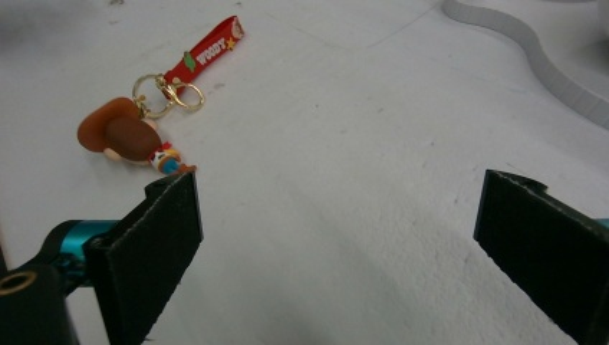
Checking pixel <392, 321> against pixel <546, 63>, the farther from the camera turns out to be pixel <546, 63>.
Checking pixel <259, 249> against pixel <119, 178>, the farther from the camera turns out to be pixel <119, 178>.
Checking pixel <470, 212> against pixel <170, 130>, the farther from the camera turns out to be pixel <170, 130>.
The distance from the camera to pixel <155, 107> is 0.236 meters.
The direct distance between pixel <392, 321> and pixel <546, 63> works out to 0.213 meters.
